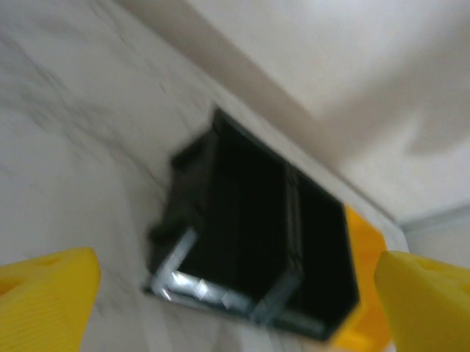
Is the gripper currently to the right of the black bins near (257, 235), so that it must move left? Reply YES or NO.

NO

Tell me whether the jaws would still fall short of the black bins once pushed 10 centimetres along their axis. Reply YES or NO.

YES

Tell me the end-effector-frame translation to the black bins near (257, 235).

right 2.2 centimetres, down 14.6 centimetres and forward 18.0 centimetres

